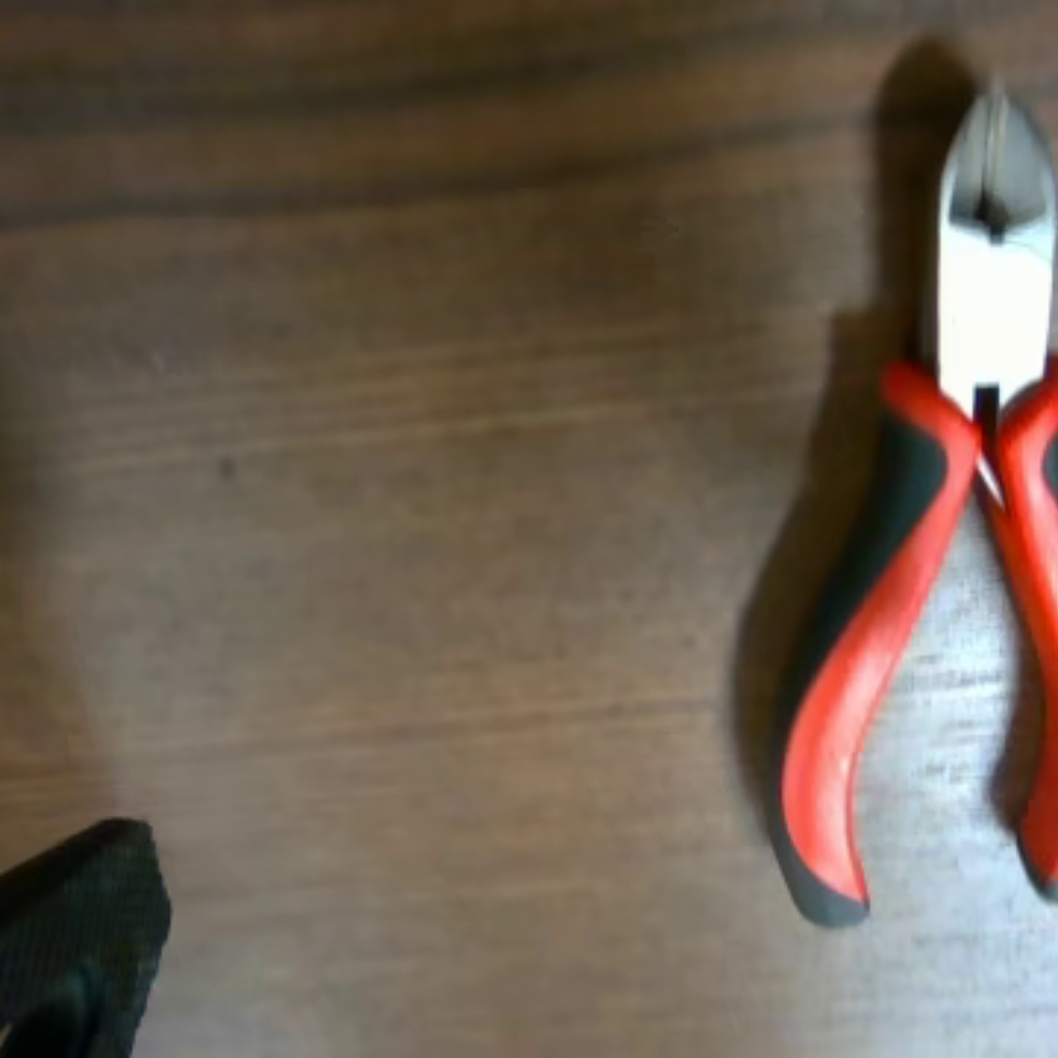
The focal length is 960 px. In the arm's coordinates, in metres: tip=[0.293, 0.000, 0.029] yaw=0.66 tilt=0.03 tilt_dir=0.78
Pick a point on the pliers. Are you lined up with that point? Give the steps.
Pliers: at (997, 377)
Spot straight below the gripper: (612, 659)
Offset right in the image ~ 0.042 m
Offset up in the image ~ 0.042 m
Image right, in the arm's axes = (cos(yaw), sin(yaw)) = (cos(0.66), sin(0.66)) = (0.790, 0.613)
Image up, in the arm's axes = (-sin(yaw), cos(yaw)) = (-0.613, 0.790)
Move = offset right * image right + offset up * image up = 0.042 * (0.790, 0.613) + 0.042 * (-0.613, 0.790) = (0.007, 0.059) m
Target = tip + move = (0.293, 0.000) + (0.007, 0.059) = (0.300, 0.059) m
Length of the move = sqrt(0.007**2 + 0.059**2) = 0.059 m
Lined up (within 0.02 m)? 0.059 >= 0.02, so no
